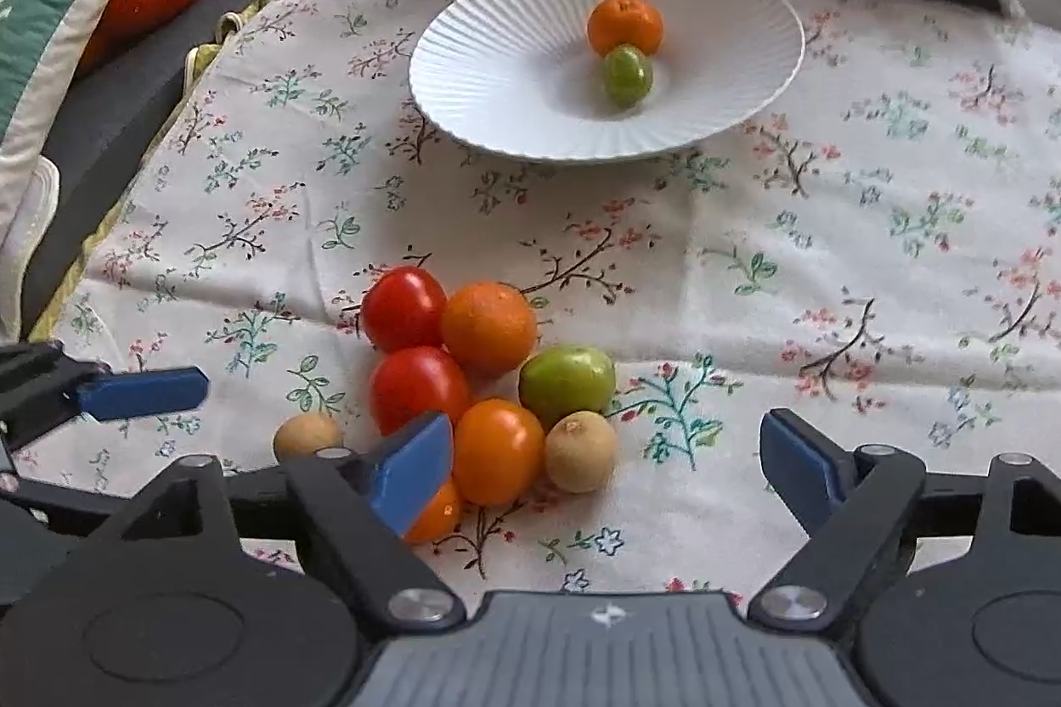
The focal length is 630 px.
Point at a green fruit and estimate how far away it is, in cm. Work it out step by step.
Position in the image: (566, 379)
Edges: (519, 398), (614, 366)
Apparent size = sqrt((614 - 519)**2 + (398 - 366)**2) = 100 px
Real size ~ 3.6 cm
Depth = focal length * real size / apparent size = 630 * 3.6 / 100 = 22.7 cm
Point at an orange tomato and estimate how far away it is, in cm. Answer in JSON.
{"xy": [499, 437], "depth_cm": 20.4}
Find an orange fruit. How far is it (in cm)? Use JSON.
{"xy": [622, 19], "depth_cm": 33.2}
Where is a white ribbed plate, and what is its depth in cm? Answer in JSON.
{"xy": [505, 70], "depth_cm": 34.8}
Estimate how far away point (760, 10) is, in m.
0.332
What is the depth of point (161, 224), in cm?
33.1
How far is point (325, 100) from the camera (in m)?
0.387
